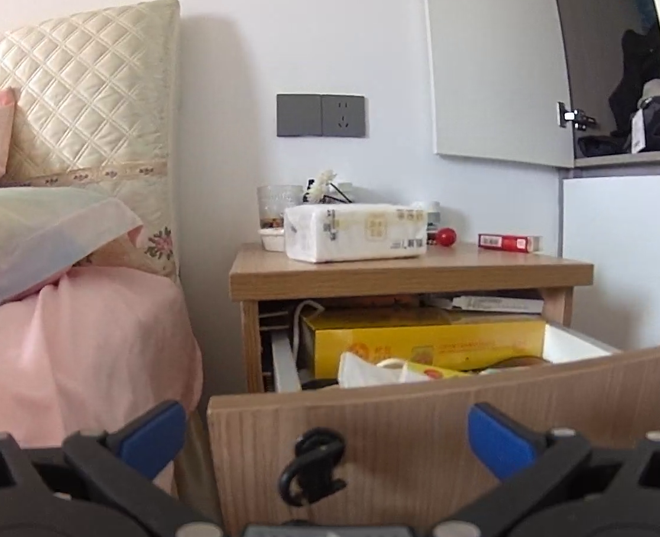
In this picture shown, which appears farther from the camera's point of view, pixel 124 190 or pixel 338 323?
pixel 124 190

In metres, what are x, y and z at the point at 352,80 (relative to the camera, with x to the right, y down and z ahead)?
(0.043, -0.363, 0.791)

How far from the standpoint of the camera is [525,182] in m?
0.872

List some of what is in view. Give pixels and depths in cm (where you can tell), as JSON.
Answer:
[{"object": "dark looped handle", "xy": [313, 466]}, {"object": "bed", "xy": [16, 348], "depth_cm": 22.9}]

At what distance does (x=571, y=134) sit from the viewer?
845mm

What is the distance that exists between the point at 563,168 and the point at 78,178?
0.962 m

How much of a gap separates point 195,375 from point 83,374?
11.26 inches

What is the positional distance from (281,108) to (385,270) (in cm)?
51.1

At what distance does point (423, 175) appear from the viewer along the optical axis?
83.6 centimetres

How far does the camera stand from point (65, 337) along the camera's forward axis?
0.279 metres

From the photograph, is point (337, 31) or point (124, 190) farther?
point (337, 31)

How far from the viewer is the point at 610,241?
732 millimetres

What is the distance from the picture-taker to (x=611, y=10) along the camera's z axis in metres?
0.812

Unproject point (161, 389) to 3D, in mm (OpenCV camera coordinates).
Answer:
(-179, 125, 427)

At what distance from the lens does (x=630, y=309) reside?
675 millimetres

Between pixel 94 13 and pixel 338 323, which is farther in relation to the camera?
pixel 94 13

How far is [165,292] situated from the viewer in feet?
1.803

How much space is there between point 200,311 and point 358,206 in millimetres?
476
